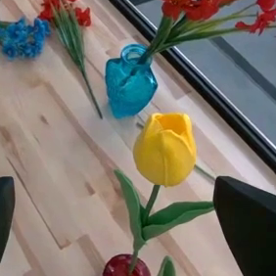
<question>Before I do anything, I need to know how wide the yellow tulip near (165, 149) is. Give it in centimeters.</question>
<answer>3.4</answer>
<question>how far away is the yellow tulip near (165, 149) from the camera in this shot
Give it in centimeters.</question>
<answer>16.1</answer>
